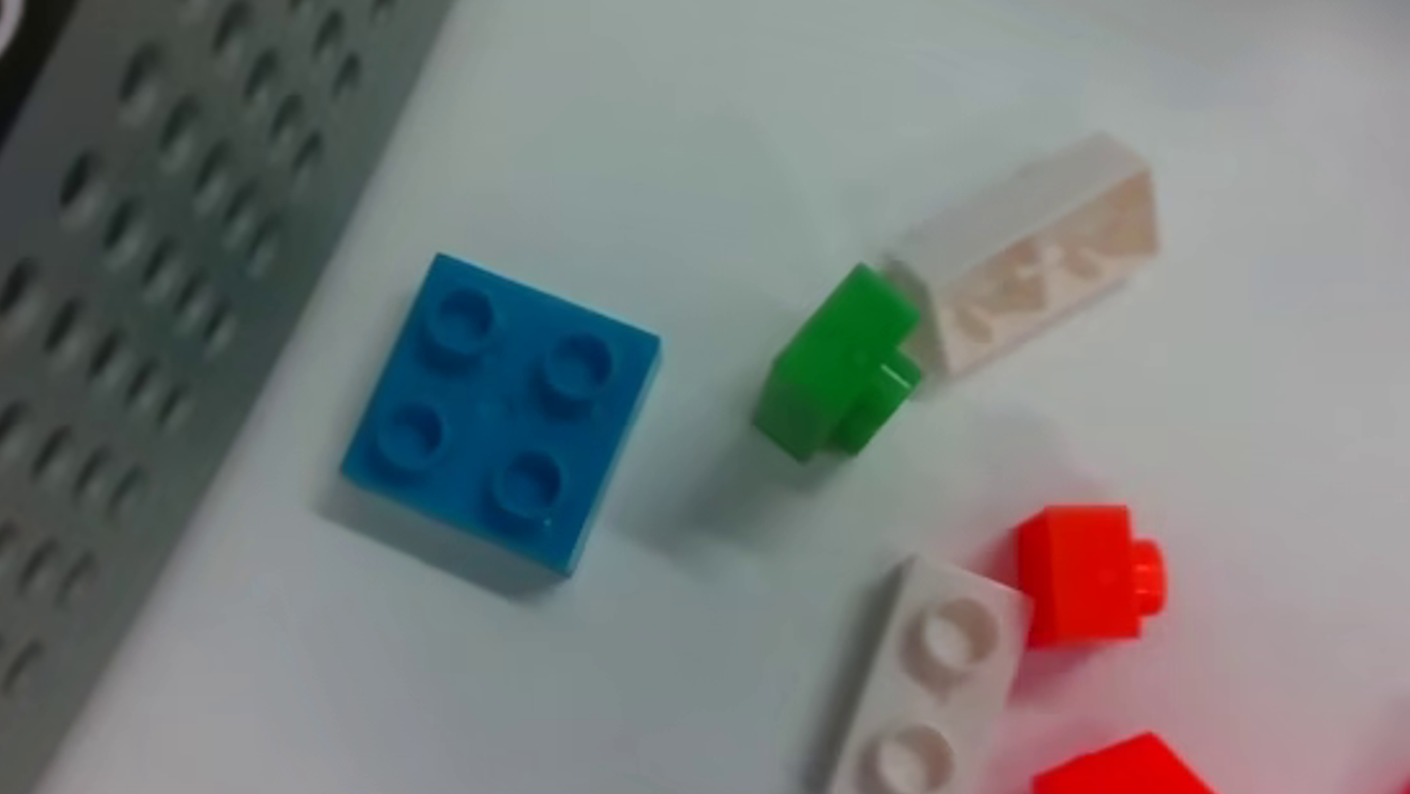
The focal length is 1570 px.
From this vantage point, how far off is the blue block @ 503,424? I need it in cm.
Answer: 19.4
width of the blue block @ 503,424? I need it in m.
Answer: 0.031
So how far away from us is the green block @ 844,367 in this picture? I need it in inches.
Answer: 6.8
